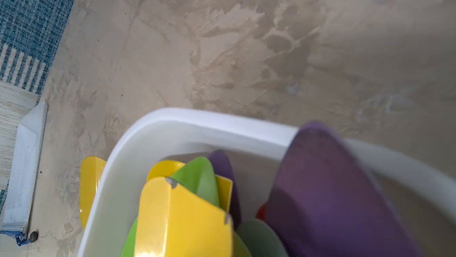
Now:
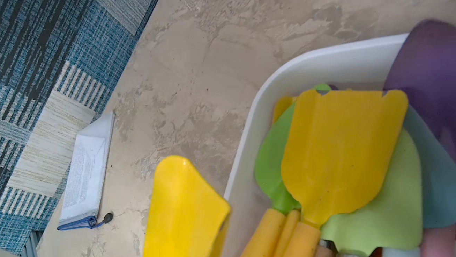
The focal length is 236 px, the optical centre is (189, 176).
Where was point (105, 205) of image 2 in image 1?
[34, 220]
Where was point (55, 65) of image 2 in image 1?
out of view
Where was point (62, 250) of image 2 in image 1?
out of view
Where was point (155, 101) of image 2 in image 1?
[78, 98]
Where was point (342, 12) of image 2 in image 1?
out of view
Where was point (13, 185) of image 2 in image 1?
out of view
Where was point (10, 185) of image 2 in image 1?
out of view
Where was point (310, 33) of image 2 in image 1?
[234, 30]
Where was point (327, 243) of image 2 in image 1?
out of view
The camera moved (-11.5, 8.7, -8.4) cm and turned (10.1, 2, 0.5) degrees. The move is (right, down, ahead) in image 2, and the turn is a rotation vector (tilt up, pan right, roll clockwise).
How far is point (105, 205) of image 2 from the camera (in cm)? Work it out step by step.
Same point in image 1: (34, 220)
Lens distortion: small
Without the rotation = (34, 220) rotated by (-10.1, -2, -0.5) degrees = (14, 268)
Disparity in x = 14 − 105 = -91 px
Pixels from centre = 14 − 189 = -175 px
Depth = (focal length × move right − pixels from centre × move ahead) ÷ disparity = (236 × (-11.5) − (-175) × (-8.4)) ÷ (-91) = (-2714 − 1470) ÷ (-91) = -4184 ÷ (-91) = 46.0 cm
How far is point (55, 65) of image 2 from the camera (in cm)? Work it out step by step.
Same point in image 1: out of view, so can't triangulate
Depth by eye ≈ 54.1 cm
